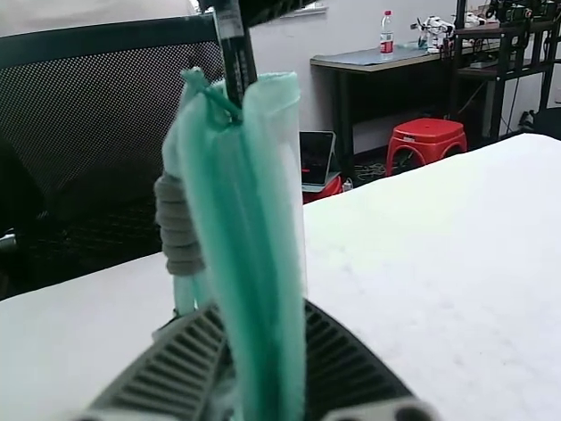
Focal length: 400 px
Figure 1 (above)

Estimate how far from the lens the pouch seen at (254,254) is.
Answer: 9.4 cm
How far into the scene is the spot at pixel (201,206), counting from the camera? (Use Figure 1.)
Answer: 9.3 cm
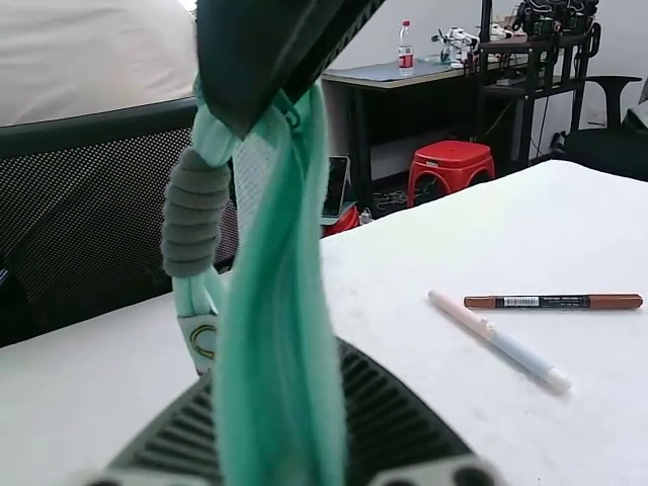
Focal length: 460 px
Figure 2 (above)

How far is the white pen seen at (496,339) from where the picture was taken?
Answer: 40.7 cm
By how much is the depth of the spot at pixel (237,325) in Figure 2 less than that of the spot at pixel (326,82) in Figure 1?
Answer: 242.5 cm
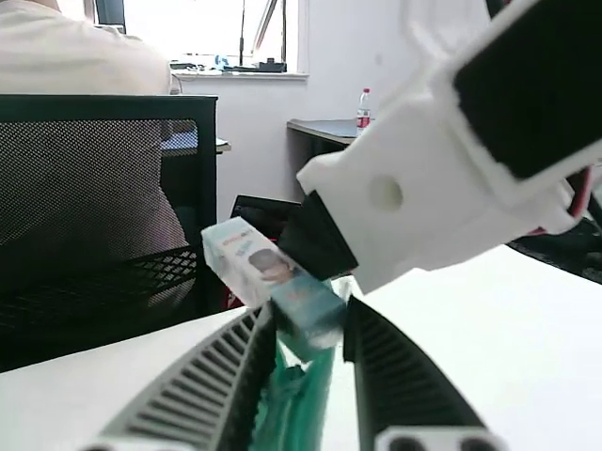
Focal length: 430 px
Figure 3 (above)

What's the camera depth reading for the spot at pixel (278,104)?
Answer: 248.0 cm
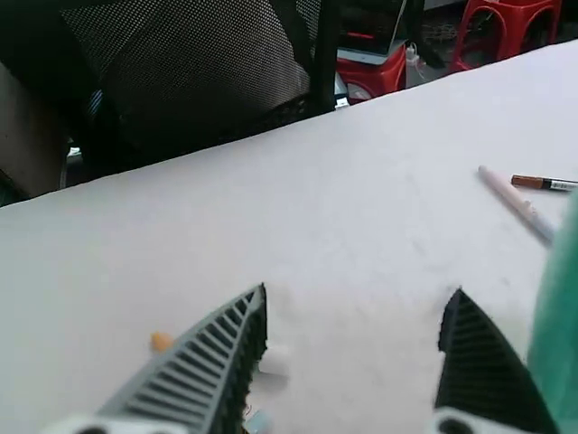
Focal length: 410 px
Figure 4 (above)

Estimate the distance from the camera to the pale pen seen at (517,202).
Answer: 33.2 cm
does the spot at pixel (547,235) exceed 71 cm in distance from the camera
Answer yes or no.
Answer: no
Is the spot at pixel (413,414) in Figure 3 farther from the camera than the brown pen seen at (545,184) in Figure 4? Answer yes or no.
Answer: no
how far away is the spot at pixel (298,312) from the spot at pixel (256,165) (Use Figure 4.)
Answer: 15.4 cm
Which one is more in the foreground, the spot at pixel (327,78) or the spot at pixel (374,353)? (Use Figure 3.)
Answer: the spot at pixel (374,353)
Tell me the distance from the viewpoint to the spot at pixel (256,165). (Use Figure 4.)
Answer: 38.7 cm
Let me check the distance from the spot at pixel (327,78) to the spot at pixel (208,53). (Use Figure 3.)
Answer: 72.1 cm
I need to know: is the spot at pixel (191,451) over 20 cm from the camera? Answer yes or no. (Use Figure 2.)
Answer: no
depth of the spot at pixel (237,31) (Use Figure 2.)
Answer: 8.7 cm
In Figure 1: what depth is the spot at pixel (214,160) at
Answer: 9.3 cm
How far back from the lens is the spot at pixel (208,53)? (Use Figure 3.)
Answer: 230.5 cm
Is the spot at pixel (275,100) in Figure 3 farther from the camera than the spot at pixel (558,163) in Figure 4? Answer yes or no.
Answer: yes
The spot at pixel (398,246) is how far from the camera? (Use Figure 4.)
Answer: 32.1 cm
